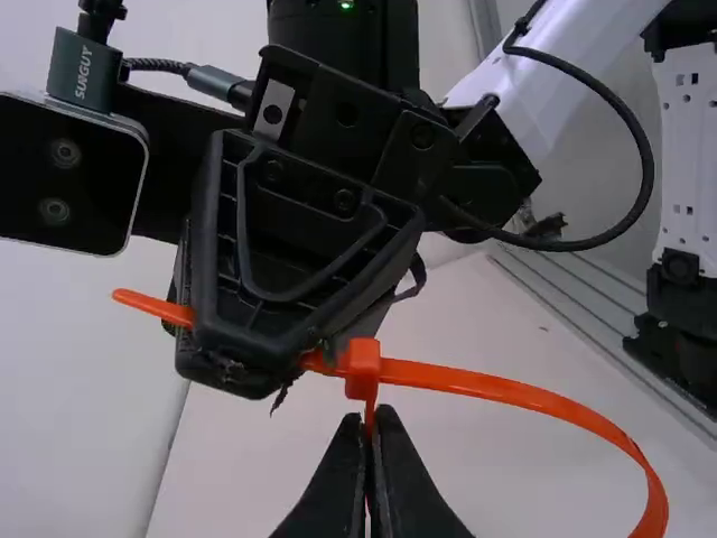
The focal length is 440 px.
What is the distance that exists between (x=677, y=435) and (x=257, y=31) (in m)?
0.838

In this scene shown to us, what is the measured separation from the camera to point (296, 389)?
0.763 metres

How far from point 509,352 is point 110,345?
63.9cm

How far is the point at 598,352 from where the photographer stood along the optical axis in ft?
1.955

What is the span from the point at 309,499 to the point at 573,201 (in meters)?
1.019

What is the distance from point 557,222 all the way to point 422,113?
80.8 centimetres

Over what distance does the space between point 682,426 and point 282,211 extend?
537 millimetres

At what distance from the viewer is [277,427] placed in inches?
27.23

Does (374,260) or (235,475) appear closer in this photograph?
(374,260)

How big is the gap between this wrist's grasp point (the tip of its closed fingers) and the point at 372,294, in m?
0.033

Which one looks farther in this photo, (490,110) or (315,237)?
(490,110)

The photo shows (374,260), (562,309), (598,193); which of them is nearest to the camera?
(374,260)

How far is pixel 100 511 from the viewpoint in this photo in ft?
1.802

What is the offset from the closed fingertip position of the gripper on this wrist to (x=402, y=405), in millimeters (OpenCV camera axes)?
(50, 159, 547)

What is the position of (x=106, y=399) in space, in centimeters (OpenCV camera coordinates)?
(-39.2, 18.9, 65.1)

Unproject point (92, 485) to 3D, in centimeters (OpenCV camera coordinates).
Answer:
(-35.4, 27.2, 55.5)

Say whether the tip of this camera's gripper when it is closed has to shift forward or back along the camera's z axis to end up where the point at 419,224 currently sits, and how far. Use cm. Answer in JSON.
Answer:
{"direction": "forward", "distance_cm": 3.3}

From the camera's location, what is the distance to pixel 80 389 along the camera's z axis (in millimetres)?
606

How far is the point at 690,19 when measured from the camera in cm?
30.8

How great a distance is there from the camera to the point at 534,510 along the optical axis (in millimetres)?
446

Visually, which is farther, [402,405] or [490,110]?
[402,405]

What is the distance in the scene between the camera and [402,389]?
0.670m

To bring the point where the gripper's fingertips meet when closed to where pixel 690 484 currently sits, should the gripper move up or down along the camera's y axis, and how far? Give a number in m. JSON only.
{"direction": "down", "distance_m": 0.170}

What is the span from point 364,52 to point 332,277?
0.465 ft

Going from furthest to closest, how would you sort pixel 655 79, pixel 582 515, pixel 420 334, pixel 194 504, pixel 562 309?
pixel 420 334 > pixel 562 309 > pixel 194 504 > pixel 582 515 > pixel 655 79

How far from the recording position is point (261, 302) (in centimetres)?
8.9

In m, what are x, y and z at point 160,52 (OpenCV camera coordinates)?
(-0.352, -0.375, 0.734)
